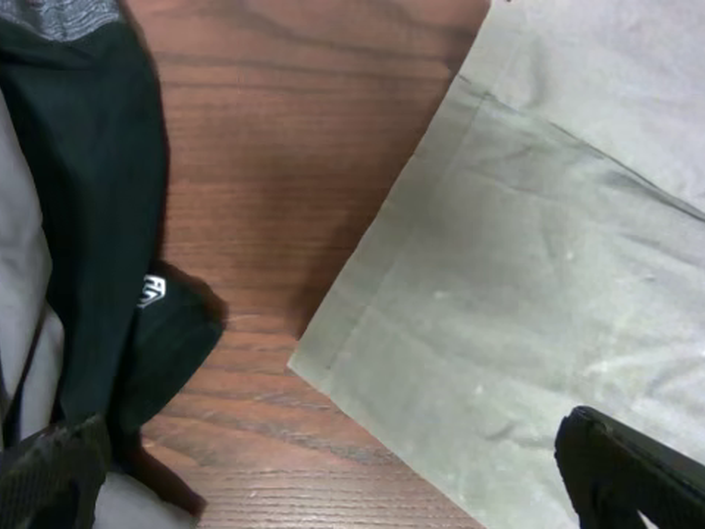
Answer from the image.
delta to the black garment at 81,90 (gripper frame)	Left 127 mm; up 47 mm; forward 180 mm.
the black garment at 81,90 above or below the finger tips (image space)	Above.
